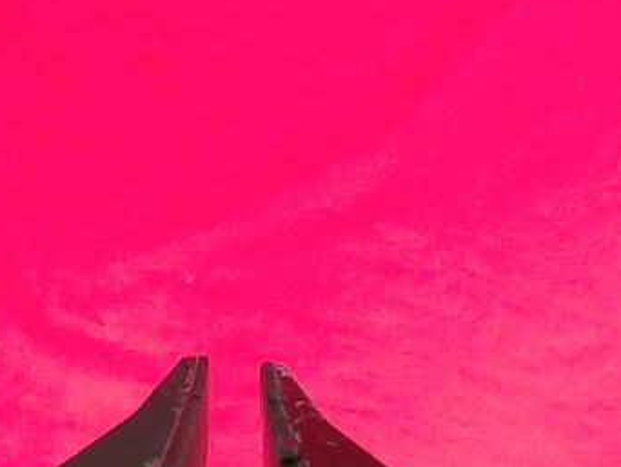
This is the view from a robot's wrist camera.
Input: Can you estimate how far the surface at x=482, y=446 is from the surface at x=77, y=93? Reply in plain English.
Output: They're about 20.0 cm apart.
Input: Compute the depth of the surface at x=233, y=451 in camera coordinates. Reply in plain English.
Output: The depth is 25.8 cm.
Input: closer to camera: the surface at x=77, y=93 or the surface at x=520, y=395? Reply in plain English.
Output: the surface at x=77, y=93
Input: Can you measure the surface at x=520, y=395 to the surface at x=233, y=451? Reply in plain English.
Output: I get 11.3 cm.
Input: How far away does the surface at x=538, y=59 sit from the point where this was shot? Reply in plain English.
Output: Close to 23.6 cm.
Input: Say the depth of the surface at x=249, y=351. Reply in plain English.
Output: I'd estimate 24.6 cm.
